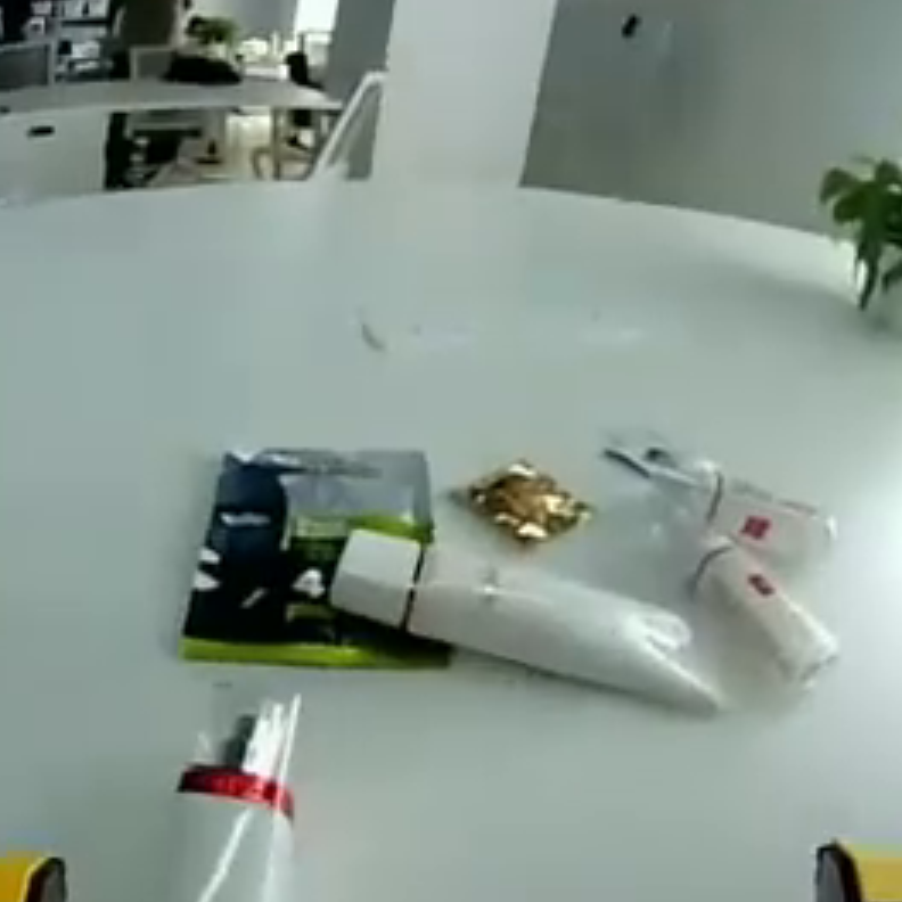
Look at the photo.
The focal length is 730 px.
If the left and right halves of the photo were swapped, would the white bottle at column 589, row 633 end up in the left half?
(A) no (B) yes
B
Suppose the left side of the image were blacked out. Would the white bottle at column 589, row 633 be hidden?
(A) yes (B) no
B
